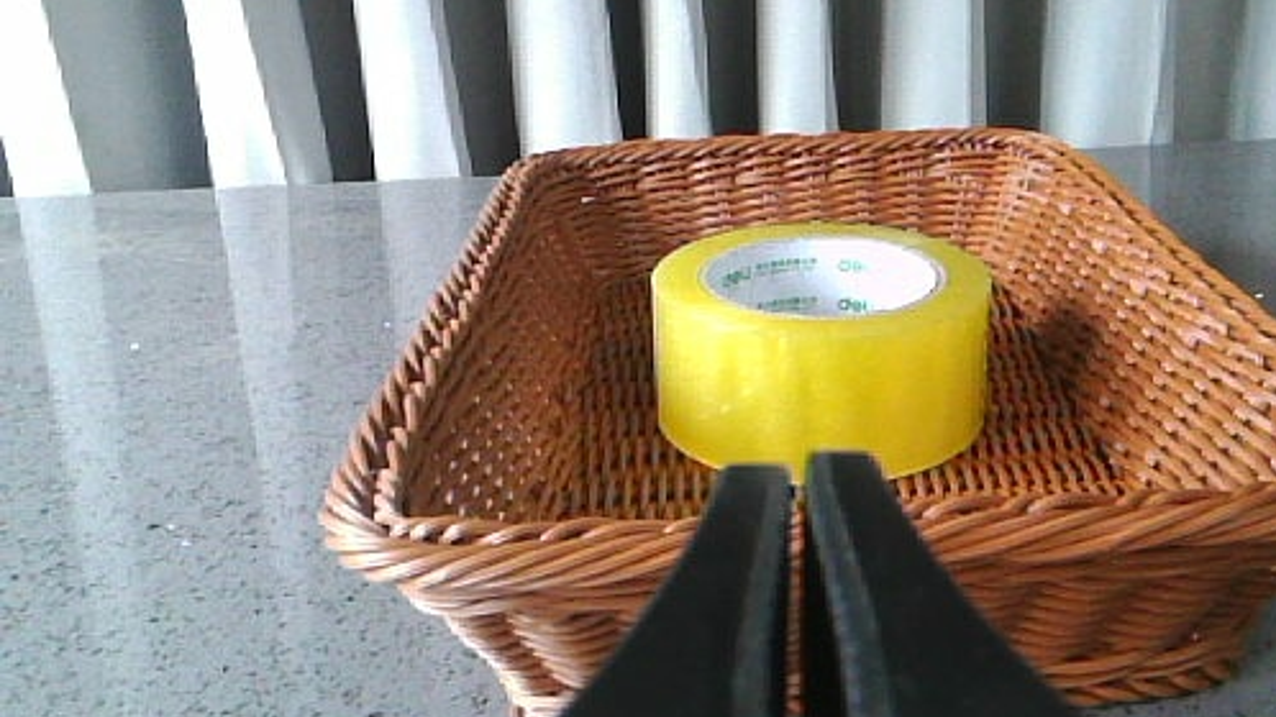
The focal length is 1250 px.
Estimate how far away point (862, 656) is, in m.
0.079
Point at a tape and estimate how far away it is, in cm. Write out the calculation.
Position in the image: (805, 336)
Endpoints: (657, 350), (985, 350)
Size in pixels = 985 - 657 = 328 px
True size ≈ 10.2 cm
Distance from the camera = focal length × true size / size in pixels = 1250 × 10.2 / 328 = 38.9 cm
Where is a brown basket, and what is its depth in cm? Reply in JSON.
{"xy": [1169, 459], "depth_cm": 37.3}
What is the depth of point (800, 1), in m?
0.760
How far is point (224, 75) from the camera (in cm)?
72.3
